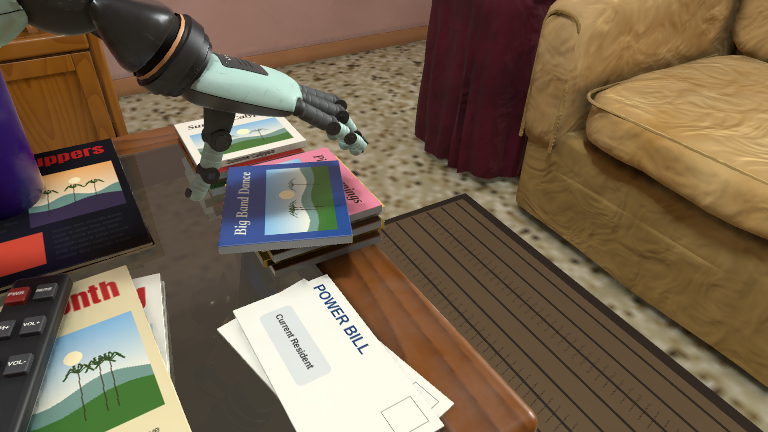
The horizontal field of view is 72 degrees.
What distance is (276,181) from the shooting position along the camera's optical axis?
574 mm

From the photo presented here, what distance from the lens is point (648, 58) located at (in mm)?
1276

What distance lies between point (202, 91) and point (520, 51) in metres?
1.145

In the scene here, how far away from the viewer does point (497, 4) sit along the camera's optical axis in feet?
4.310

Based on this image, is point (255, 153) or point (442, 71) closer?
point (255, 153)

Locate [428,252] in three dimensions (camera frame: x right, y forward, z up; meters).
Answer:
(0.114, 1.343, -0.093)

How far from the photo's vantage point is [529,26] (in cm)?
134.3

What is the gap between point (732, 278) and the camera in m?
1.016

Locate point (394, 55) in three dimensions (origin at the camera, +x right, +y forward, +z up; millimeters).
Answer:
(50, 2513, 767)

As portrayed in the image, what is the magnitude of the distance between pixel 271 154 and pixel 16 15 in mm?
365

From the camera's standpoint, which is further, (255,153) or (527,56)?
(527,56)

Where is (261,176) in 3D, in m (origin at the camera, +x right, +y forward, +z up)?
(-0.135, 0.581, 0.044)

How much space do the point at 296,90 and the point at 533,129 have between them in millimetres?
986

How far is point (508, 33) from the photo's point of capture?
133.7 centimetres

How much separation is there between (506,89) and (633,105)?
405 mm

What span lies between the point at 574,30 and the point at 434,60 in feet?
1.671

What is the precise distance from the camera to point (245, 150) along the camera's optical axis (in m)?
0.668

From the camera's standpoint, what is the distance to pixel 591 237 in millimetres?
1288

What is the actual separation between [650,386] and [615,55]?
72.2 centimetres

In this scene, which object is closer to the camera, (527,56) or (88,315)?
(88,315)

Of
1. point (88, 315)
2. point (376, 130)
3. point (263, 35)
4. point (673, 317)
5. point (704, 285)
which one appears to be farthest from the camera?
point (263, 35)

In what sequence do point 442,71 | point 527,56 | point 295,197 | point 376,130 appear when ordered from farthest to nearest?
point 376,130, point 442,71, point 527,56, point 295,197

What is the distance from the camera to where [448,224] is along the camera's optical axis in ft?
4.725
